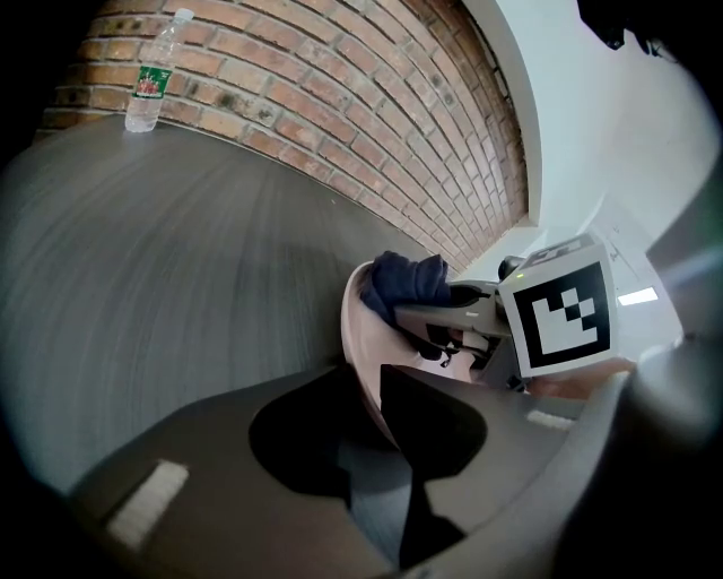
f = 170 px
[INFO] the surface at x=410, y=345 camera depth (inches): 7
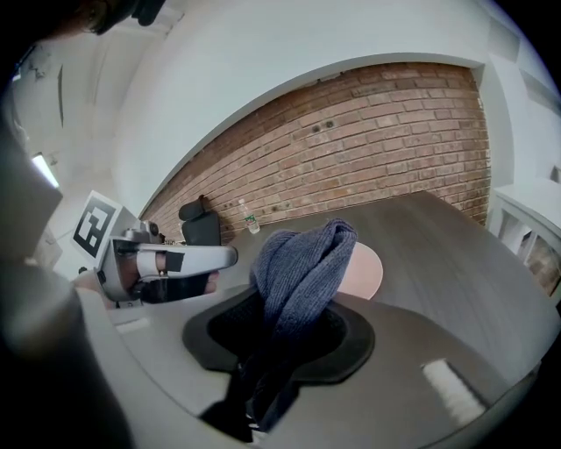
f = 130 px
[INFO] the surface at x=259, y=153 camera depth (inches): 29
